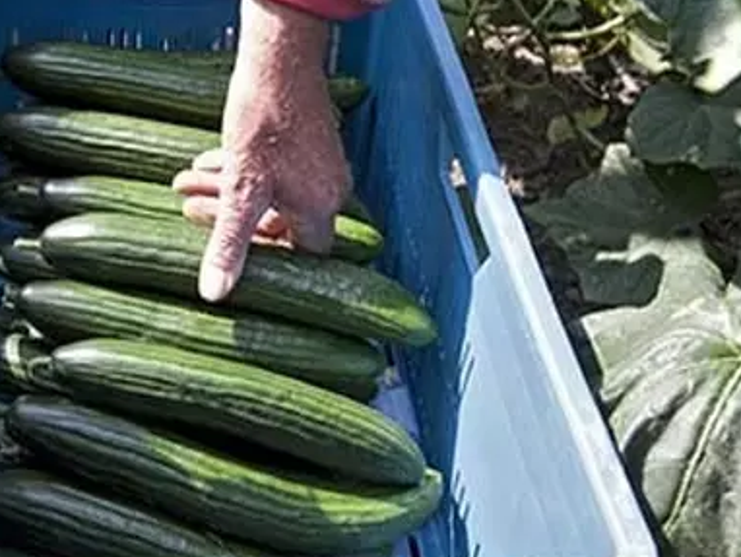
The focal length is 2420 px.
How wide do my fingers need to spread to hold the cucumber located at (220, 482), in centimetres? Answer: 4.9 centimetres
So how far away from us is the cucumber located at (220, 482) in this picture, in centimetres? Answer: 158.4 centimetres
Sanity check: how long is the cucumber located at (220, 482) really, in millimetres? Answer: 273 millimetres
